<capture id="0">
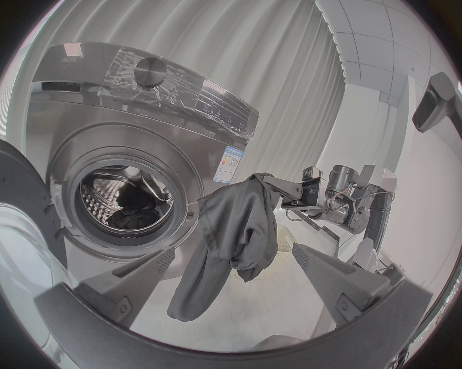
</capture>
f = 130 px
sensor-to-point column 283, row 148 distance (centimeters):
118.3
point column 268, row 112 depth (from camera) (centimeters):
85.5
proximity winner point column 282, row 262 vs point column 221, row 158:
point column 221, row 158
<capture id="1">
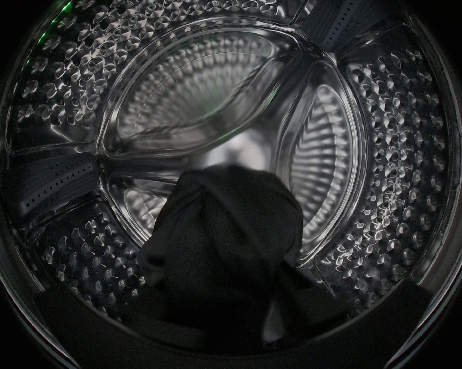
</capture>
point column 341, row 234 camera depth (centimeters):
19.1
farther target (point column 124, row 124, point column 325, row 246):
point column 325, row 246
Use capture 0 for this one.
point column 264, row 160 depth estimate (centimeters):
109.9
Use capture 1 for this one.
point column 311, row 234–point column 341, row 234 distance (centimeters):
7.2
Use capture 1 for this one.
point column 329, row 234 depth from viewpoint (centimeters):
20.4
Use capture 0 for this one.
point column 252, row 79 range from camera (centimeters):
64.8
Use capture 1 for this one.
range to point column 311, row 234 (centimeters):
20.2
